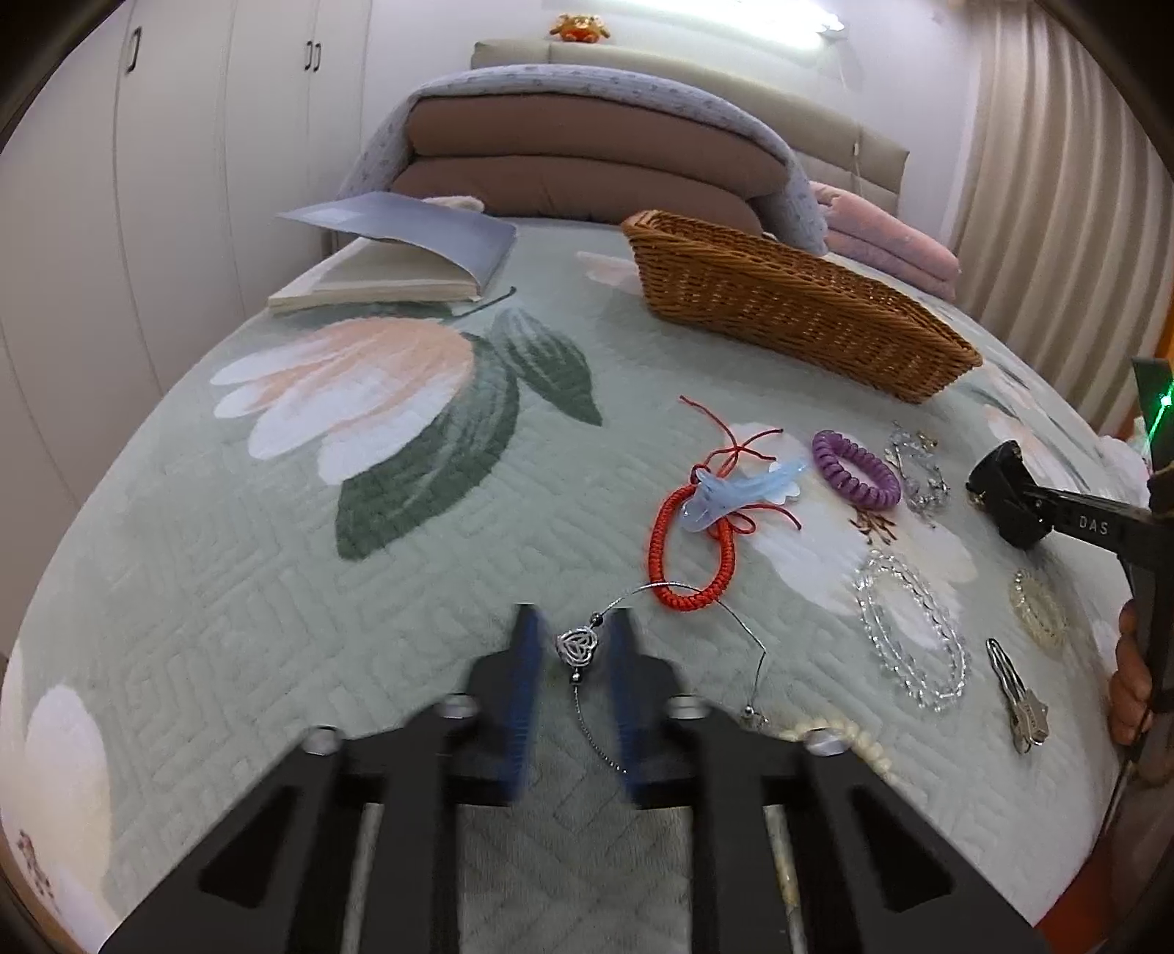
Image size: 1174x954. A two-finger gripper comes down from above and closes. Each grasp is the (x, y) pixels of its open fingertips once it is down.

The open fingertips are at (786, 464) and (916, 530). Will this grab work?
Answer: No

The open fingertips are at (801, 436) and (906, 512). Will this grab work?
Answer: Yes

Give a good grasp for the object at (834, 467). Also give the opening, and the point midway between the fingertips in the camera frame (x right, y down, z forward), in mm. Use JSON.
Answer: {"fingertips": [[793, 434], [913, 516]], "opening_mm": 76, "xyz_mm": [136, -14, 194]}

